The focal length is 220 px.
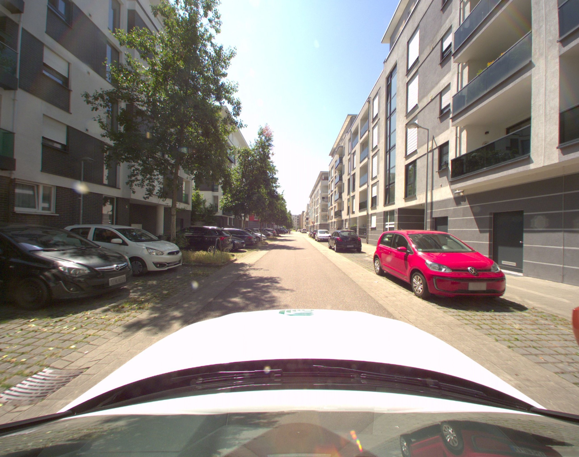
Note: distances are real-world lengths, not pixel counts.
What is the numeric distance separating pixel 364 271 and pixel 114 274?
7006 millimetres

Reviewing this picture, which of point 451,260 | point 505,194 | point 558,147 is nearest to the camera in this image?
point 451,260

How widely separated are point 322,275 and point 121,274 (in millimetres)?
5197

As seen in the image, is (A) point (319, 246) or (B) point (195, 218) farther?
(B) point (195, 218)

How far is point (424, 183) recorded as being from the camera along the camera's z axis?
1266 cm

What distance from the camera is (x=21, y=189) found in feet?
28.5

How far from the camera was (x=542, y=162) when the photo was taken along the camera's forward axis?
6.11 m

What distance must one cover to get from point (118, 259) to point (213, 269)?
10.7 ft

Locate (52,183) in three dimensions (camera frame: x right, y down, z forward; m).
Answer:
(-10.38, -1.83, 9.32)

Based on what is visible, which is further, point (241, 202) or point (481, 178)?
point (241, 202)

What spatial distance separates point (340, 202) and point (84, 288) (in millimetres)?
36438

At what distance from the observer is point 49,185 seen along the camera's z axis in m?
9.41

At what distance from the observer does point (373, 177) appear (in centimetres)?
2075

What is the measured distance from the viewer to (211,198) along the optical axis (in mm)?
30493

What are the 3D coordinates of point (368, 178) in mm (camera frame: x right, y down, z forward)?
(7717, -4979, 22258)

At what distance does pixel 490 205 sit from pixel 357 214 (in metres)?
17.7

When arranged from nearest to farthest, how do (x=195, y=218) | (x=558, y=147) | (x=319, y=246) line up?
(x=558, y=147), (x=319, y=246), (x=195, y=218)

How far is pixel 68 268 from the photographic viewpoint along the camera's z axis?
13.0ft

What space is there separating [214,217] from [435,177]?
25011 millimetres

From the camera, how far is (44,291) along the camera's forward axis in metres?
3.84

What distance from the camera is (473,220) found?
9089 mm

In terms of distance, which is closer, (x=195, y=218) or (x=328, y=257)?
(x=328, y=257)

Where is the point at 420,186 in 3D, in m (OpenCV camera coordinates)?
(7.67, -2.41, 13.11)
